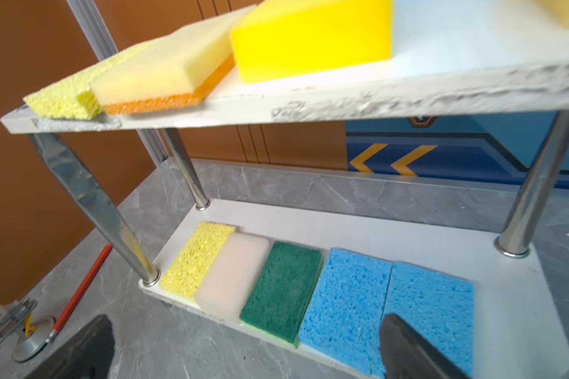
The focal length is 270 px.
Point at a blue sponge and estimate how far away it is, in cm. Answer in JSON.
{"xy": [344, 315], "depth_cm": 31.2}
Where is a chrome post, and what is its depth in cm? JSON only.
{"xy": [514, 240], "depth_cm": 30.7}
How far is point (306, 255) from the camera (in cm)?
38.0
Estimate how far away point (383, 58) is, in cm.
11.9
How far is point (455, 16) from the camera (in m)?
0.136
